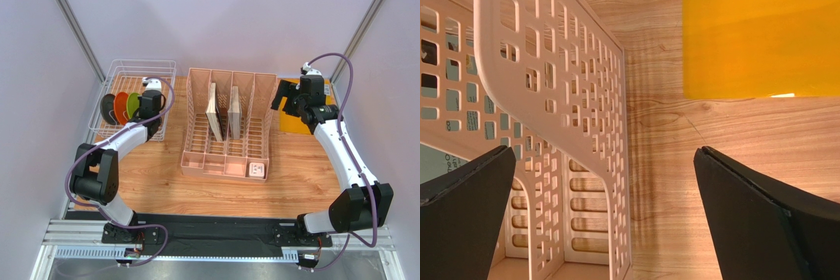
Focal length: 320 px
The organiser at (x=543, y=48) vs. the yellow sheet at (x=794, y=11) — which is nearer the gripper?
organiser
